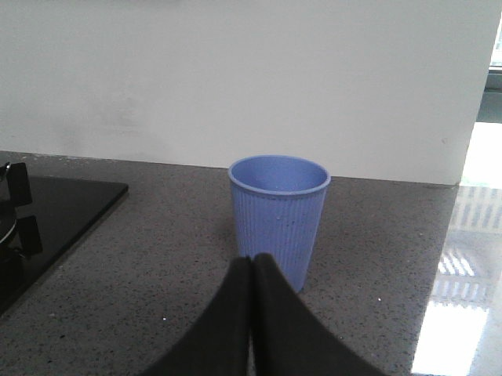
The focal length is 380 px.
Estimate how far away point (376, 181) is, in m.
0.56
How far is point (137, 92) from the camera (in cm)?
56.8
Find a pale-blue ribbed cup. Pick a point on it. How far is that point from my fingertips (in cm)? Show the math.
Where the fingertips would meet: pixel (256, 284), depth ≈ 11.7 cm
Pale-blue ribbed cup: pixel (285, 195), depth ≈ 26.4 cm
Forward = object depth - fingertip depth = 26.4 - 11.7 = 14.7 cm
Right of the fingertips ≈ 2.1 cm
Down from the fingertips ≈ -2.1 cm
Straight-line distance = √(forward² + right² + down²) = √(14.7² + 2.1² + (-2.1)²) = 15.0 cm
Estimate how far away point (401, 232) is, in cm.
43.5
